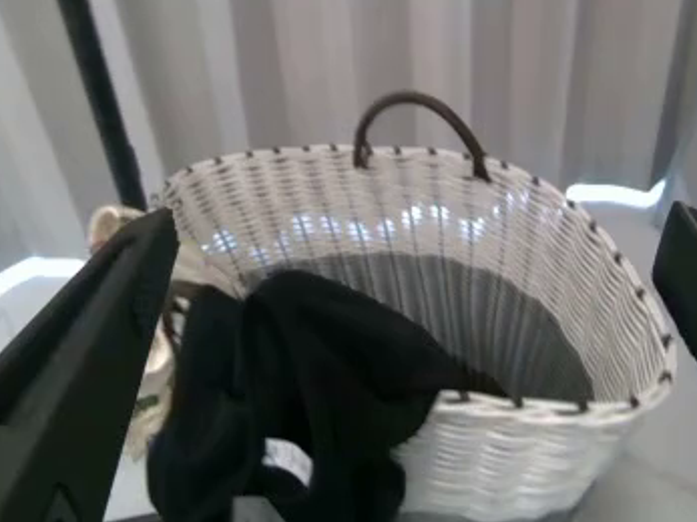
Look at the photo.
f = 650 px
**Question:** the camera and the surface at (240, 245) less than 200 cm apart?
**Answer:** yes

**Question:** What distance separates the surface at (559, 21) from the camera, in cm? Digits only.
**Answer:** 117.9

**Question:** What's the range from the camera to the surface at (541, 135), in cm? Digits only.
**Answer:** 131.1

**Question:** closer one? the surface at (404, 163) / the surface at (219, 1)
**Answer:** surface at (404, 163)

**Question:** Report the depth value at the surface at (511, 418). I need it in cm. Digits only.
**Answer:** 41.4

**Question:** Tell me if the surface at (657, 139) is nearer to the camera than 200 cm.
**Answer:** yes

